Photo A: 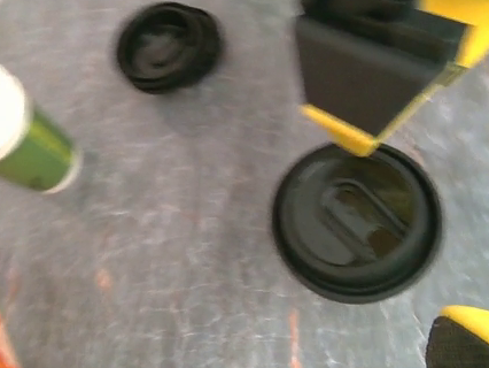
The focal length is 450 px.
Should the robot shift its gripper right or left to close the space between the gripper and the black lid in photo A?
left
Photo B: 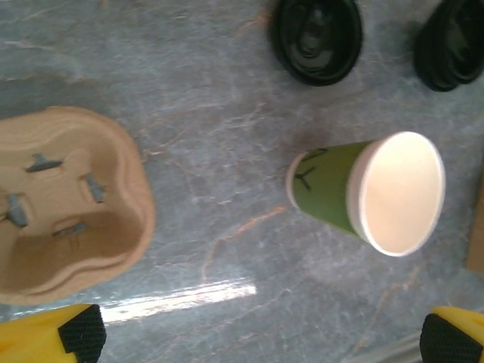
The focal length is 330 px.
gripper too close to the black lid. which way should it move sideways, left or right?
left
